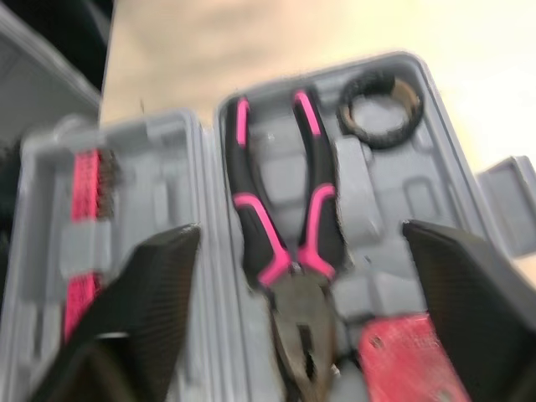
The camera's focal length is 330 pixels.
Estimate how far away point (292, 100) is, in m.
0.188
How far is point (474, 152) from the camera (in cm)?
17.1
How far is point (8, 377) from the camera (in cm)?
16.5
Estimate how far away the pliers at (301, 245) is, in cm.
15.8
